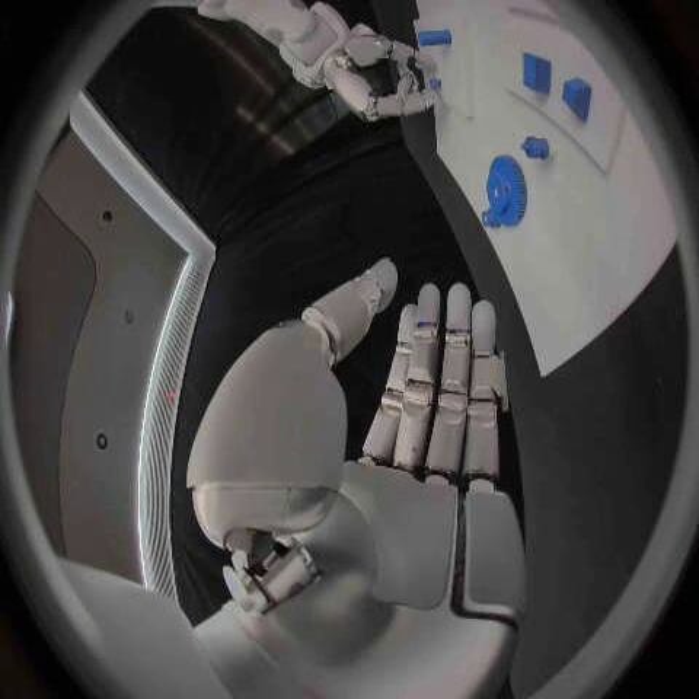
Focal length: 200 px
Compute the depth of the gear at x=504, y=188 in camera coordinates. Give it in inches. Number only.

5.0

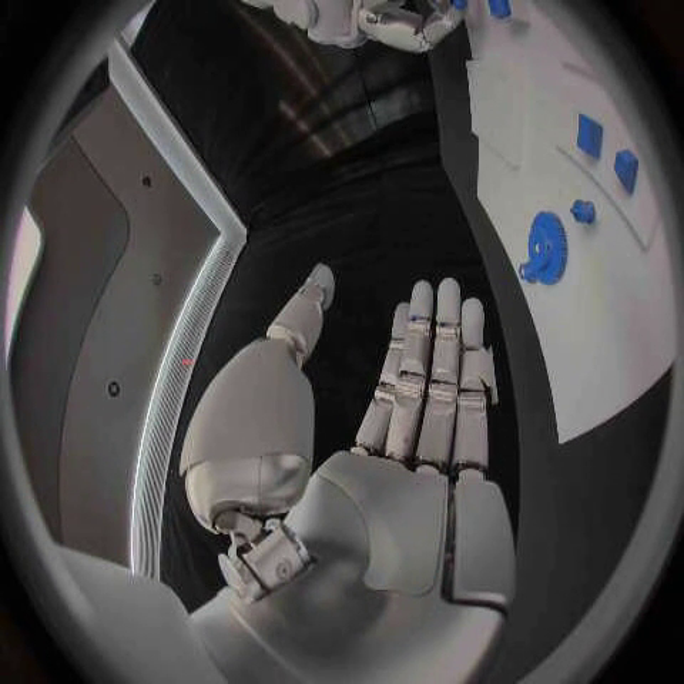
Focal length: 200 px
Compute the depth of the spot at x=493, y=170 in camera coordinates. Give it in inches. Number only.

7.4

